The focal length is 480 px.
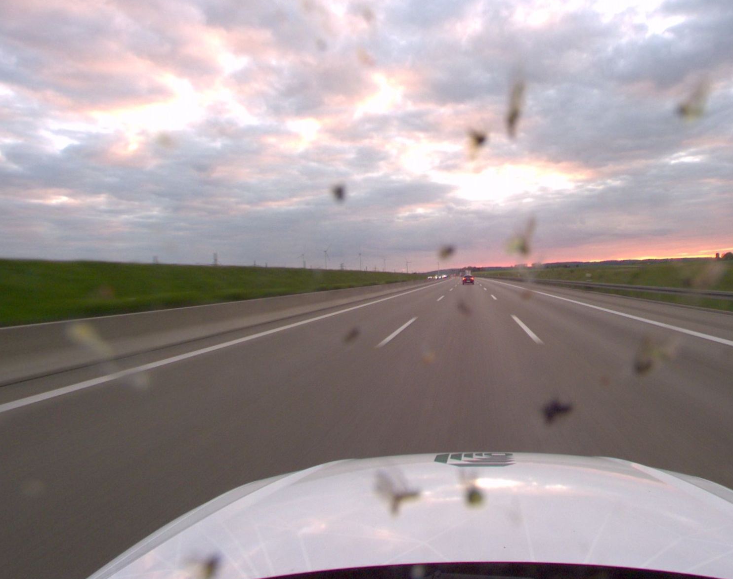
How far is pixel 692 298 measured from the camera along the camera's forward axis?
58.2 ft

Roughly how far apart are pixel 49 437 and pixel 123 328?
18.8 ft

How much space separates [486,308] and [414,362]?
12426 mm

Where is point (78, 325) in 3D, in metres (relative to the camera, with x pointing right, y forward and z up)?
(-4.90, 9.79, -0.61)

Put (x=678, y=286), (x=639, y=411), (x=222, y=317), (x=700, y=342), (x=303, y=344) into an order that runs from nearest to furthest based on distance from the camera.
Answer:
1. (x=639, y=411)
2. (x=700, y=342)
3. (x=303, y=344)
4. (x=222, y=317)
5. (x=678, y=286)

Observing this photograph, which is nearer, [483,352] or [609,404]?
[609,404]

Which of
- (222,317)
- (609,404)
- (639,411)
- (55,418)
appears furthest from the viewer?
(222,317)

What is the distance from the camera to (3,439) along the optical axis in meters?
5.52

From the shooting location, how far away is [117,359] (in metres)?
10.3

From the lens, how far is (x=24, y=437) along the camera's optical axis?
217 inches

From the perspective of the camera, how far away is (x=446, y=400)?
577cm

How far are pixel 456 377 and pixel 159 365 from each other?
5421mm

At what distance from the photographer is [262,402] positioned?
20.6 feet

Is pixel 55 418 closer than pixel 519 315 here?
Yes

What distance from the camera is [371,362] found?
8.50 m

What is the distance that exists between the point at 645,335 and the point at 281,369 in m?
7.77

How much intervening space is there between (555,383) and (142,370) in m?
6.67

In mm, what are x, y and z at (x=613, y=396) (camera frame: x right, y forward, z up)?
(2935, 5268, -1267)

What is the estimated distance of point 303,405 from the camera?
5.96 m

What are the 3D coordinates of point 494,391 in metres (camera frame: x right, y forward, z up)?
(1.64, 5.90, -1.27)

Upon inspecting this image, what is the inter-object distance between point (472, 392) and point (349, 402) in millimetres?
1514

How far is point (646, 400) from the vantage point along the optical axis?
5.03 meters

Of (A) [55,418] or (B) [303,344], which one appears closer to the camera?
(A) [55,418]
